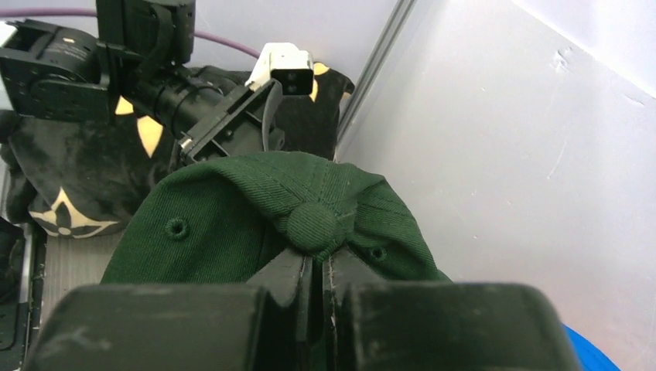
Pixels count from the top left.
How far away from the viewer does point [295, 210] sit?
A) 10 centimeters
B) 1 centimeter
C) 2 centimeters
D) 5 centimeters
A)
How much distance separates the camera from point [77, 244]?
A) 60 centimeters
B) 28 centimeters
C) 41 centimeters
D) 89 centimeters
A)
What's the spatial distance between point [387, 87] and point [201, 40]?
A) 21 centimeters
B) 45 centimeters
B)
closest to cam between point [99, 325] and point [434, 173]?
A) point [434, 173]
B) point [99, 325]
B)
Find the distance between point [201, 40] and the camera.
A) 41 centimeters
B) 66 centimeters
B)
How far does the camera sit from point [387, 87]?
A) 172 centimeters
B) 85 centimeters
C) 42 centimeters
B)
